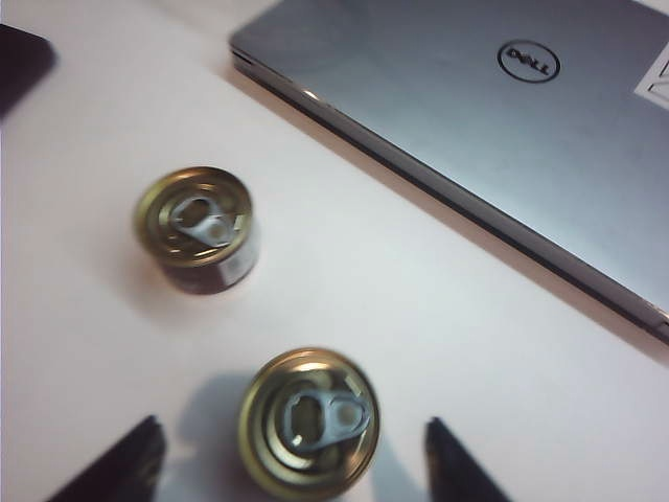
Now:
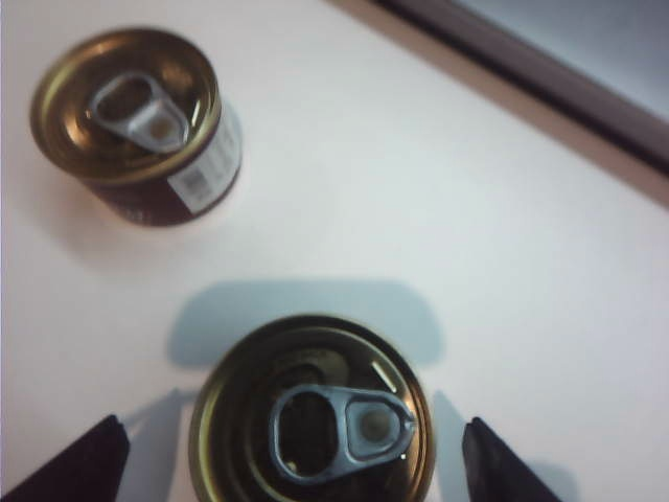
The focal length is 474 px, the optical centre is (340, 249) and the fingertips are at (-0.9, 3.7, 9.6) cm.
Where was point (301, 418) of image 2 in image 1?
[303, 412]
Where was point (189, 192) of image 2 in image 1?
[228, 272]
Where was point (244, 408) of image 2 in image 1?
[269, 404]
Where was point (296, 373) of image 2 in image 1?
[300, 384]
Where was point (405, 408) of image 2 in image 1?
[365, 404]
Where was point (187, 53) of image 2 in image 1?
[234, 185]
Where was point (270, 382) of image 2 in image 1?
[285, 388]
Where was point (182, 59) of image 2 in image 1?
[230, 188]
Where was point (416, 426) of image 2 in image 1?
[372, 415]
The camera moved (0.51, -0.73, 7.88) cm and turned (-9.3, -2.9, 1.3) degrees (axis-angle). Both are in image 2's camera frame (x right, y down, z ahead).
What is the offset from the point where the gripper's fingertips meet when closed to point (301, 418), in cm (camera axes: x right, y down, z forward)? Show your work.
Match in image 1: (303, 412)
Lens distortion: small
With the camera's turn undone = (303, 412) rotated by (9.3, 2.9, -1.3) degrees = (331, 330)
Shift in y = 330 - 418 = -88 px
Pixels from centre = 330 - 249 = 81 px
Depth = (focal length * move down - pixels from centre * move ahead) / shift = (474 * (-0.73) - 81 * 7.88) / (-88) = (-346.02 - 638.28) / (-88) = -984.3 / (-88) = 11.2 cm
Right of the camera = (x - centre x) * depth / focal length = (301 - 340) * 11.2 / 474 = -0.9 cm
Down from the camera = (y - centre y) * depth / focal length = (418 - 249) * 11.2 / 474 = 4.0 cm
From the fingertips = (right, down, depth) - fingertips = (-0.9, 4.0, 11.2) - (-0.9, 3.7, 9.6) = (0.0, 0.3, 1.6) cm
Between the fingers? maybe
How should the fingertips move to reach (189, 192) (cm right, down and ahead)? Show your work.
Match in image 1: (228, 272)
Lens distortion: small
With the camera's turn undone = (228, 272) rotated by (9.3, 2.9, -1.3) degrees = (252, 197)
Shift in x = 252 - 189 = 63 px
Pixels from centre = 252 - 340 = -88 px
Depth = (focal length * move right - pixels from centre * move ahead) / shift = (474 * 0.51 - (-88) * 7.88) / 63 = (241.74 - (-693.44)) / 63 = 935.18 / 63 = 14.8 cm
Right of the camera = (x - centre x) * depth / focal length = (189 - 340) * 14.8 / 474 = -4.7 cm
Down from the camera = (y - centre y) * depth / focal length = (192 - 249) * 14.8 / 474 = -1.8 cm
From the fingertips = (right, down, depth) - fingertips = (-4.7, -1.8, 14.8) - (-0.9, 3.7, 9.6) = (-3.8, -5.5, 5.2) cm
Between the fingers? no
